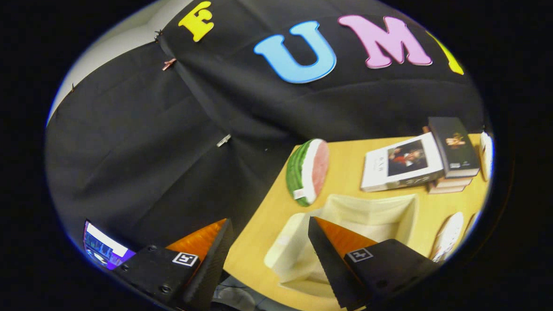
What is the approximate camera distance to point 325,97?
0.667m

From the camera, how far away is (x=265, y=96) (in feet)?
2.540

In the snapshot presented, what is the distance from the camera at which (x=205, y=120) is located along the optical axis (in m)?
0.921

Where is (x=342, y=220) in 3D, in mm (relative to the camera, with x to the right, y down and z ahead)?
(197, 215, 387)

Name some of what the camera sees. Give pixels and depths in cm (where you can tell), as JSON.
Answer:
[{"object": "lit screen", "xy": [105, 249]}, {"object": "storage box", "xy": [380, 213], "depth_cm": 27.7}, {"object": "watermelon slice", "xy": [308, 171], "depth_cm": 52.8}, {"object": "wooden table", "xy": [342, 175], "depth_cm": 57.5}]

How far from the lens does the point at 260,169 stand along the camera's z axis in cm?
113.7

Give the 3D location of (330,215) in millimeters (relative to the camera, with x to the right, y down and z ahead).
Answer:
(133, 169, 338)

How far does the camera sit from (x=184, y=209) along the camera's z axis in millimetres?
727

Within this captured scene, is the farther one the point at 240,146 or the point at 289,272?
the point at 240,146

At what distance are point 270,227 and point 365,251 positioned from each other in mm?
547

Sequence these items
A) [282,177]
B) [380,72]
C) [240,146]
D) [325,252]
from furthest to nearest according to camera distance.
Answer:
1. [240,146]
2. [282,177]
3. [380,72]
4. [325,252]

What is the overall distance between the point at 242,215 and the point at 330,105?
3.180 feet

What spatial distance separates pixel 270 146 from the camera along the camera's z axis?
1017 mm

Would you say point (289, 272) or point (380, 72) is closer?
point (289, 272)

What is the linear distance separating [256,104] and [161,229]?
0.998 metres

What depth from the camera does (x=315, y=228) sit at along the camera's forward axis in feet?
0.422

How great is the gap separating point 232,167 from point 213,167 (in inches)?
5.60

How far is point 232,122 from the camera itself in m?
0.967
